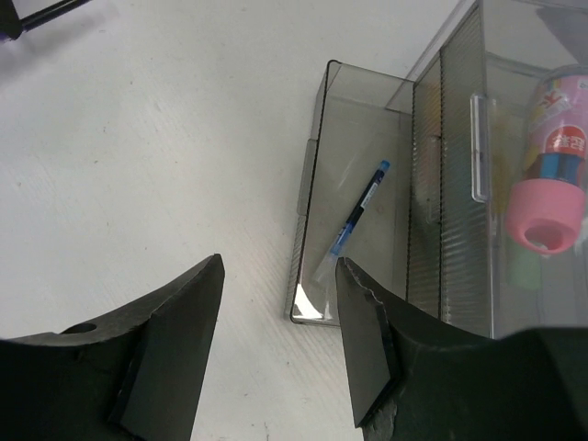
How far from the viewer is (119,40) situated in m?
0.365

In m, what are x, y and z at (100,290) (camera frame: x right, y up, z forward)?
(-0.165, -0.055, 0.305)

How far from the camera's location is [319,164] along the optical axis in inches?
14.39

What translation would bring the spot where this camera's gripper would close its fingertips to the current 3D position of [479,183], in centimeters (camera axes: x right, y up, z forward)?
(11.1, 4.1, 5.3)

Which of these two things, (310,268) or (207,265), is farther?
(310,268)

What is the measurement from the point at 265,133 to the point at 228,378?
0.764 ft

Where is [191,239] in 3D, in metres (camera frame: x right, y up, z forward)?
(-0.093, -0.012, 0.327)

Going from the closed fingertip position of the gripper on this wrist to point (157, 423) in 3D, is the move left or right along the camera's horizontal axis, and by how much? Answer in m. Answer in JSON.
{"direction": "left", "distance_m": 0.025}

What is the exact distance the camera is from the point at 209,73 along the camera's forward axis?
371mm

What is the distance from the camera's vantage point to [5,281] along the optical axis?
0.295 m

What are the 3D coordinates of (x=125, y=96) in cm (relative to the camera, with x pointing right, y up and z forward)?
(-16.6, 12.8, 35.1)

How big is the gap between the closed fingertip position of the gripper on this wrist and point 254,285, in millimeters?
183

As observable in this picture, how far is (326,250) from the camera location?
0.345 metres

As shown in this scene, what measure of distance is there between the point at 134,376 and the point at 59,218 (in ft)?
0.993

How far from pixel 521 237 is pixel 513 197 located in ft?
0.085

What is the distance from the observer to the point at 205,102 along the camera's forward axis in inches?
14.27

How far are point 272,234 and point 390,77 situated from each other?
22.9cm

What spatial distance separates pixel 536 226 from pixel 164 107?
32.9cm

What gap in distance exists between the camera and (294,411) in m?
0.305

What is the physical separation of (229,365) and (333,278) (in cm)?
12.0

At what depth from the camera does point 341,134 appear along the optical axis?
37.8 cm

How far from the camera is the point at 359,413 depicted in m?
0.100

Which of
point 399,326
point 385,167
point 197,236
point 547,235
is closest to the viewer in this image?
point 399,326

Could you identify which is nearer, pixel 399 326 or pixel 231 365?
pixel 399 326

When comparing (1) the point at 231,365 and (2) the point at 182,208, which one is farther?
(2) the point at 182,208

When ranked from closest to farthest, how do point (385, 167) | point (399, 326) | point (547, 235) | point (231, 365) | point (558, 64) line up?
point (399, 326) < point (547, 235) < point (558, 64) < point (231, 365) < point (385, 167)

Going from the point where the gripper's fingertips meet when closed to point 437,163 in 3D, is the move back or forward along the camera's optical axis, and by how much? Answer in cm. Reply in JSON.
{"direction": "forward", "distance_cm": 11.7}
